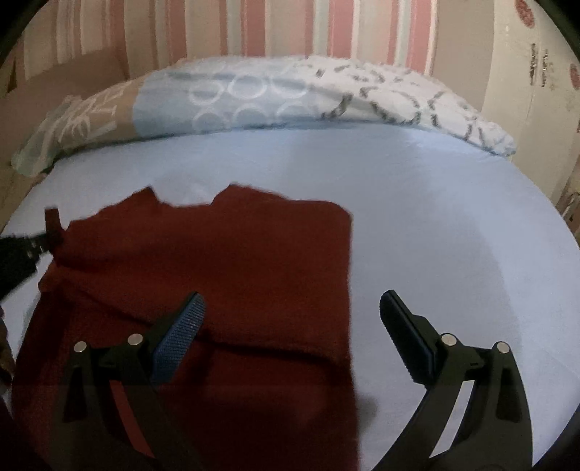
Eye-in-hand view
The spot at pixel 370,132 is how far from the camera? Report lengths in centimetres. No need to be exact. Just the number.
45
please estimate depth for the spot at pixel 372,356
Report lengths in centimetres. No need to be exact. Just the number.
16
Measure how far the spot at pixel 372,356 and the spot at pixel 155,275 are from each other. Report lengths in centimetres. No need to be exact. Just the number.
21
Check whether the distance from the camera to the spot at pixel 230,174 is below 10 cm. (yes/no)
No.
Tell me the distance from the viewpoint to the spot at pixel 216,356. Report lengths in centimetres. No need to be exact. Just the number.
15
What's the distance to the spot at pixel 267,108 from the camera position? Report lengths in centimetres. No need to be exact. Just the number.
45
